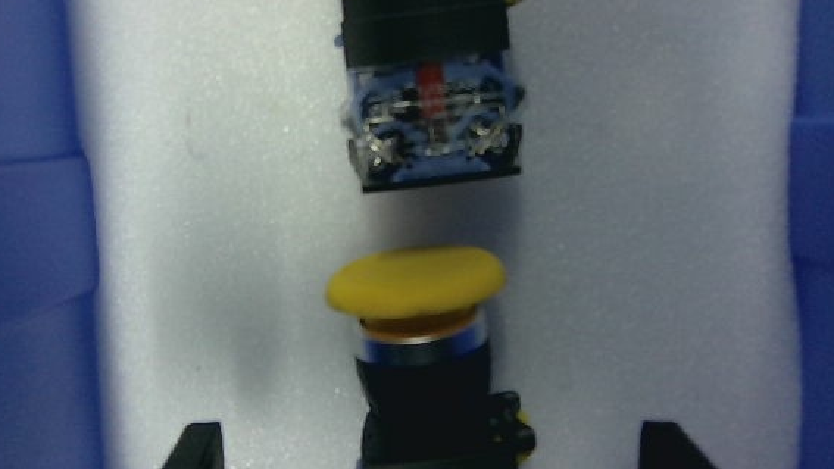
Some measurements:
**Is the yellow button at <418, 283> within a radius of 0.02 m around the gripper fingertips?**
No.

